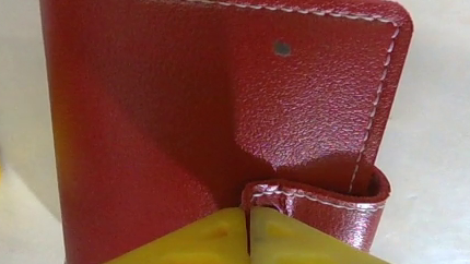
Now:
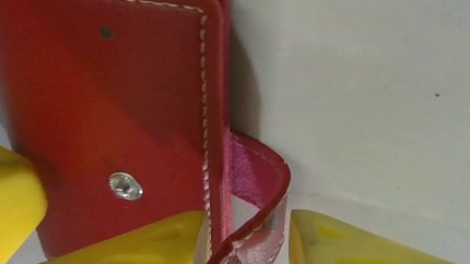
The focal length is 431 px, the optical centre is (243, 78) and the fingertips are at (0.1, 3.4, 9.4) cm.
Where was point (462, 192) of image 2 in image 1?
[401, 194]
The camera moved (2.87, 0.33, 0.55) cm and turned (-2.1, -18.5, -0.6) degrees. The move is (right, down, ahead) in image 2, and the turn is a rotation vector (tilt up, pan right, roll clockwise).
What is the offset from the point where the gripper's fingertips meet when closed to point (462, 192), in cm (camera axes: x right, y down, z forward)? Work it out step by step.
Same point in image 1: (401, 194)
Lens distortion: small
Corrected for the turn = (401, 194) rotated by (2.1, 18.5, 0.6) degrees = (583, 201)
Disparity in x = 583 - 462 = 121 px
Pixels from centre = 583 - 243 = 340 px
Depth = (focal length · move right - pixels from centre · move ahead) / disparity = (431 · 2.87 - 340 · 0.55) / 121 = (1236.97 - 187) / 121 = 1049.97 / 121 = 8.7 cm
Right of the camera = (x - centre x) · depth / focal length = (462 - 243) · 8.7 / 431 = 4.4 cm
Down from the camera = (y - centre y) · depth / focal length = (192 - 78) · 8.7 / 431 = 2.3 cm
Offset = (right, down, depth) - fingertips = (4.4, 2.3, 8.7) - (0.1, 3.4, 9.4) = (4.3, -1.1, -0.7) cm
Between the fingers? maybe
